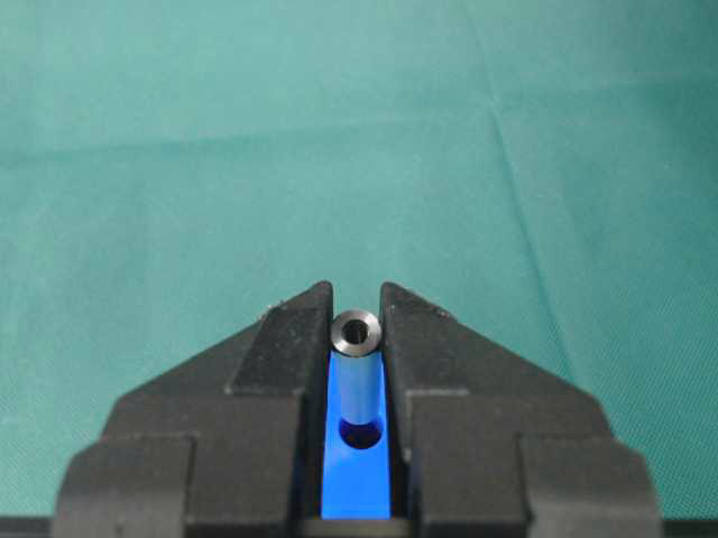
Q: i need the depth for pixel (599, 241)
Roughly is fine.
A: approximately 30cm
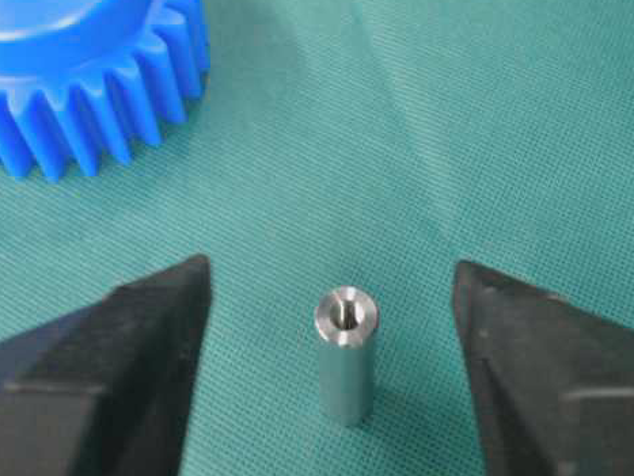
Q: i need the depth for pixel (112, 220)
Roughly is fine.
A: approximately 23cm
